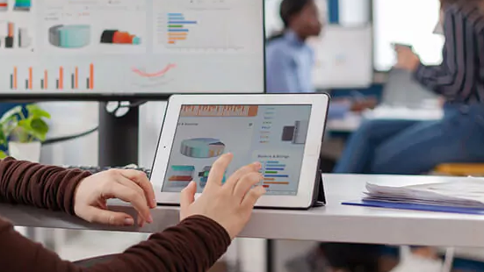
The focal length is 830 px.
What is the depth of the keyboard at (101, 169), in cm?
151.3
